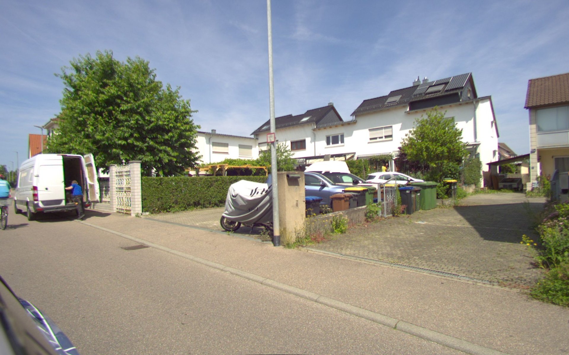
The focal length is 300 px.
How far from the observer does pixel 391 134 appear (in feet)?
91.4

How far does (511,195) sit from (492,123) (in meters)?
13.4

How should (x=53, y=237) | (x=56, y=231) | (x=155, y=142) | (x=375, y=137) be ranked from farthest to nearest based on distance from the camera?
(x=375, y=137), (x=155, y=142), (x=56, y=231), (x=53, y=237)

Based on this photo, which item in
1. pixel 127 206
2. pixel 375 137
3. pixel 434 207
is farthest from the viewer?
pixel 375 137

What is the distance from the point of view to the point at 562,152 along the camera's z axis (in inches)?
769

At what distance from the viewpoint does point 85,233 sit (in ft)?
29.0

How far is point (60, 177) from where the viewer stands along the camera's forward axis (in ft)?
38.9

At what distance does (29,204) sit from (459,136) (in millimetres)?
17800

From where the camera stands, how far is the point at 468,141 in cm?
1236

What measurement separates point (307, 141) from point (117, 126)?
2240 centimetres

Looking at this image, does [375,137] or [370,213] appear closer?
[370,213]

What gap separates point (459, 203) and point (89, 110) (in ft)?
58.9

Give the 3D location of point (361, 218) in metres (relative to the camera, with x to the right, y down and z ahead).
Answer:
(2.42, 1.22, 8.77)

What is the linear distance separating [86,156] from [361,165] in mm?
17818

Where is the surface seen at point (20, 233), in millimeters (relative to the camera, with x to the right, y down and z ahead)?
(-7722, 1650, 8803)

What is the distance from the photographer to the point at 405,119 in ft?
87.7

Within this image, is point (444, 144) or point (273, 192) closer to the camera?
point (273, 192)

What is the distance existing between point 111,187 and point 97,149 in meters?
2.16

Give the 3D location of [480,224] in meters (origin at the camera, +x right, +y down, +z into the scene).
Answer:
(5.23, 1.22, 7.71)

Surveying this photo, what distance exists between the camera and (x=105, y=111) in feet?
46.7

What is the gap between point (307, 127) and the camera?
34469mm

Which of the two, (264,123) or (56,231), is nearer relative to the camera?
(56,231)

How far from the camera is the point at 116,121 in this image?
15.3m
